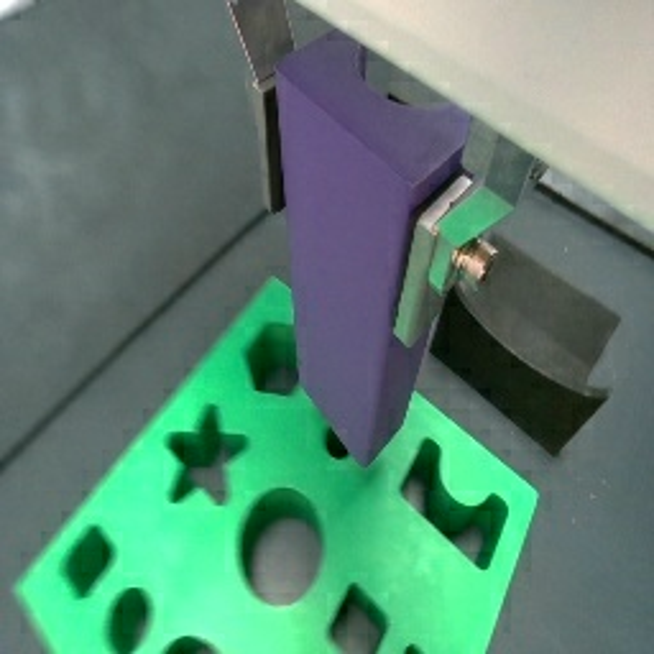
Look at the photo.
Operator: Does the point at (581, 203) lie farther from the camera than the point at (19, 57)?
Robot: Yes.
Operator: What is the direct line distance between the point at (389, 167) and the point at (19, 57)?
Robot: Approximately 35.3 cm.
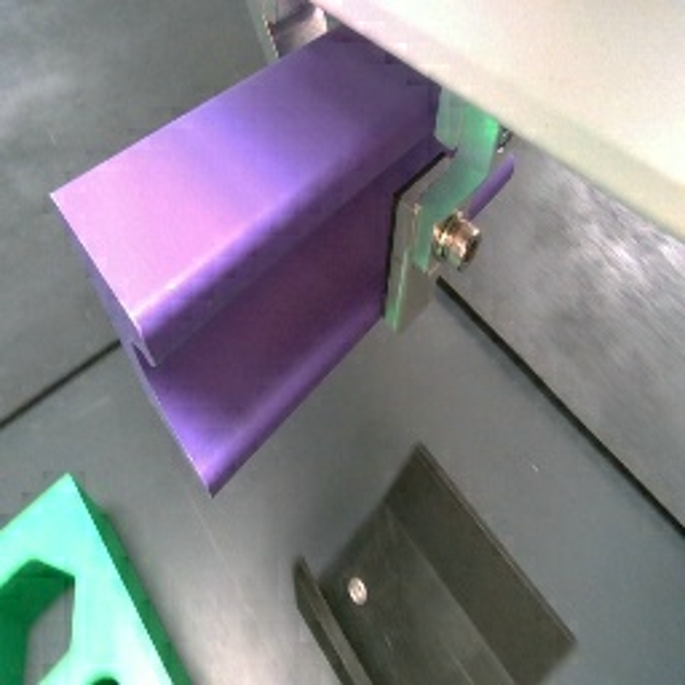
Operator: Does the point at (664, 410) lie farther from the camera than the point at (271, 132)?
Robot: Yes.
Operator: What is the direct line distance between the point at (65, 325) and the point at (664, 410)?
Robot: Approximately 44.0 cm.
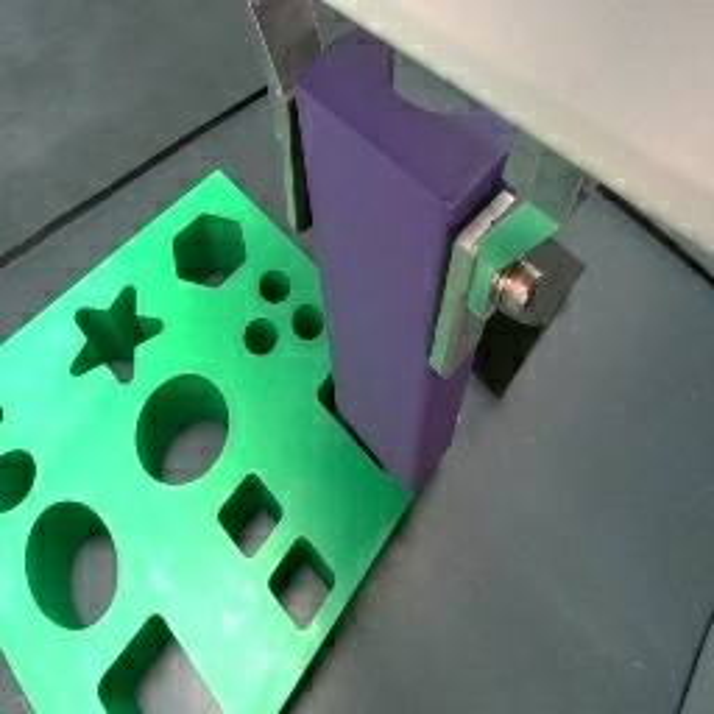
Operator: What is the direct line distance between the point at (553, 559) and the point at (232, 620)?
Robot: Approximately 20.8 cm.
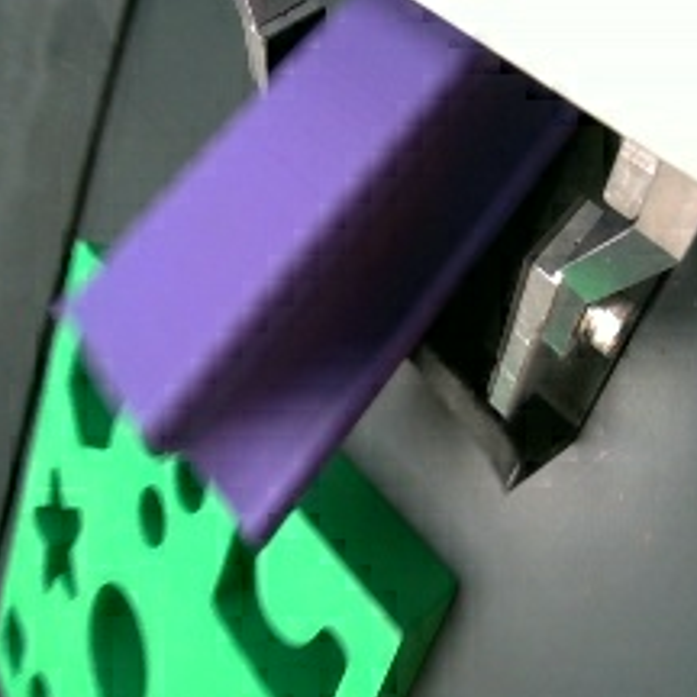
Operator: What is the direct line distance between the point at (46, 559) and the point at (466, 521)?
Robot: Approximately 24.6 cm.
